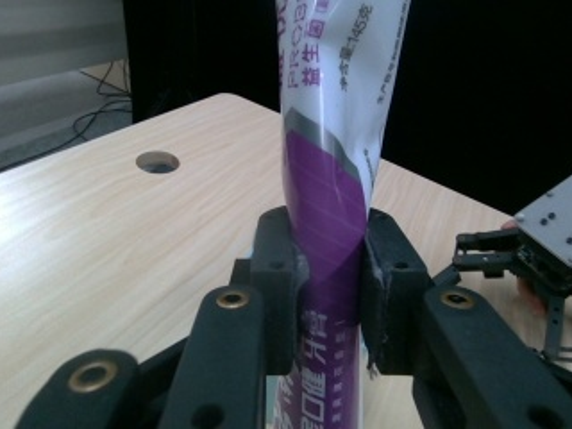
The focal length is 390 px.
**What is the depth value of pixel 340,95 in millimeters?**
81

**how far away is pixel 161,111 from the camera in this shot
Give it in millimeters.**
1435

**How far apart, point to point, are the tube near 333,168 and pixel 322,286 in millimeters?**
27

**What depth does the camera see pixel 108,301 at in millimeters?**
298

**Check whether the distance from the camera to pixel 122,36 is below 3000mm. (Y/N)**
Y

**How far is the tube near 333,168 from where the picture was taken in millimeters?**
83

